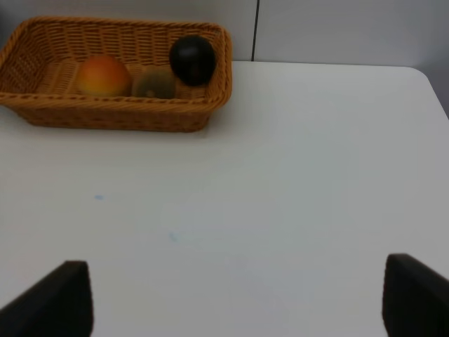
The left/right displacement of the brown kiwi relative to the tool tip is 3.1 inches to the left.
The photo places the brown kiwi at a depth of 19.0 inches.
